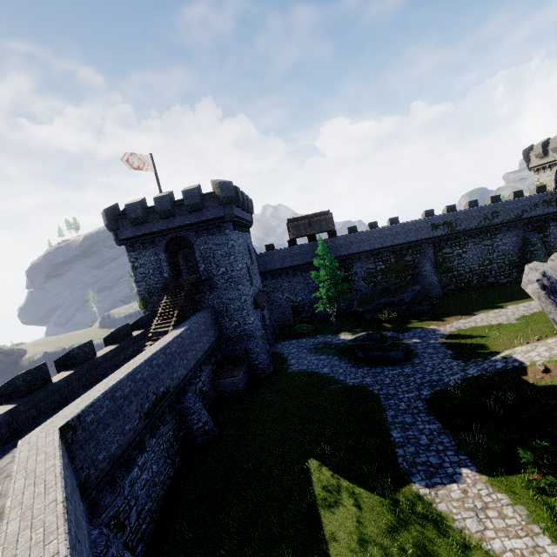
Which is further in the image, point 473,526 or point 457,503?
point 457,503

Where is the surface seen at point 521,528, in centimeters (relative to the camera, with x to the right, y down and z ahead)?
(801, 824, 917)

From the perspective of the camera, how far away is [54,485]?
618 centimetres

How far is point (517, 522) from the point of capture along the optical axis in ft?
30.7

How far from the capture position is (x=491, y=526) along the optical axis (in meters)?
9.43

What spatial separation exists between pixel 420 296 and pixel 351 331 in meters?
10.6

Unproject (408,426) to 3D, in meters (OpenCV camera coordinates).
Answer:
(6.85, 7.76, 14.66)

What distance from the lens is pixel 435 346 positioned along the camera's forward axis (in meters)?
22.6

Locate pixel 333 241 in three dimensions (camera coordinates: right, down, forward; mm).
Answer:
(7342, -4914, 37000)

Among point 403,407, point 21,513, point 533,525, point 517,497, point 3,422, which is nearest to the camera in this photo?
point 21,513

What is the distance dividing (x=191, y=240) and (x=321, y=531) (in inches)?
828

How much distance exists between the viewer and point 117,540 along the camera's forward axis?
9664mm

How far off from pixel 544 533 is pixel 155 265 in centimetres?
2692

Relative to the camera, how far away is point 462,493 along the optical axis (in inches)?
420

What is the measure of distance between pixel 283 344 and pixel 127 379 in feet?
67.5

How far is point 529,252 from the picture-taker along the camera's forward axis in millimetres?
35250

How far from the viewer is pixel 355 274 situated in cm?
3791

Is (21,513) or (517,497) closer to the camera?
(21,513)

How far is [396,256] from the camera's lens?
1464 inches

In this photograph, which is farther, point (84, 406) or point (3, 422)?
point (3, 422)

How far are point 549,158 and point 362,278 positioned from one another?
29.7m

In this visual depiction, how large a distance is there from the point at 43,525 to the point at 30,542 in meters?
0.31

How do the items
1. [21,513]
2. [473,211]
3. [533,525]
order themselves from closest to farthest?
[21,513] < [533,525] < [473,211]
